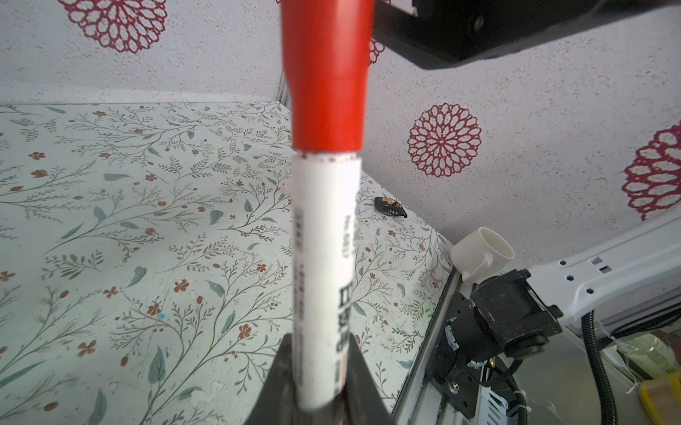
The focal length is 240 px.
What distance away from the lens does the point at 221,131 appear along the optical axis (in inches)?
22.45

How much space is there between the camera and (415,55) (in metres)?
0.107

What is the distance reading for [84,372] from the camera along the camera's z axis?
0.712ft

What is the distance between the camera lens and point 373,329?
0.355 m

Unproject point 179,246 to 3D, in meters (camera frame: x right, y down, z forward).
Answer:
(-0.197, 0.048, 0.334)

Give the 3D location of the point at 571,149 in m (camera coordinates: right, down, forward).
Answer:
(0.486, -0.109, 0.461)

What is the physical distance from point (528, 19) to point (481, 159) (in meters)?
0.576

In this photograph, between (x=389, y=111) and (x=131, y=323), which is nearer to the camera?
(x=131, y=323)

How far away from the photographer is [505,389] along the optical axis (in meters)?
0.366

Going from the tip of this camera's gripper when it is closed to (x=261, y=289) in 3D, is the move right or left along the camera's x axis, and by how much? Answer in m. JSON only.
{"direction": "left", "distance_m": 0.082}

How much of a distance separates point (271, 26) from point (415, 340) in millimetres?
809

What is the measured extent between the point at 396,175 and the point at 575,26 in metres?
0.649

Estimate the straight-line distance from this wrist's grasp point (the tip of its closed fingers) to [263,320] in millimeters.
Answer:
240

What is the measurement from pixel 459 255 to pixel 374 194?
0.237 meters

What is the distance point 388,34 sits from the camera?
0.329ft

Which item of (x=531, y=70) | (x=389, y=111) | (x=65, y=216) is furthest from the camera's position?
(x=389, y=111)

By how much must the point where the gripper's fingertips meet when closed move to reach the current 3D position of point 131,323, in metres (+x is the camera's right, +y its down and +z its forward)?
(-0.201, 0.063, 0.161)

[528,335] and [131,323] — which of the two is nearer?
[131,323]

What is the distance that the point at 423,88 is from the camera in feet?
1.945

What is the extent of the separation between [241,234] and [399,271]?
0.300 metres

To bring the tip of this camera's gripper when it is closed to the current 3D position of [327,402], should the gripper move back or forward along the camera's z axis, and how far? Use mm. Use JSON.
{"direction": "back", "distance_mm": 28}

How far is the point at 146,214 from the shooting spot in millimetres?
350

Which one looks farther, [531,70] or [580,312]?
[531,70]

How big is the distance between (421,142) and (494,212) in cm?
24.0

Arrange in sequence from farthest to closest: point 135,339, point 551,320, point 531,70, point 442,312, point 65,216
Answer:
point 531,70, point 442,312, point 65,216, point 551,320, point 135,339

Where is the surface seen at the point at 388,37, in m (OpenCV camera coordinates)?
(0.029, -0.069, 0.101)

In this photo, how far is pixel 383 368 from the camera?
1.058 feet
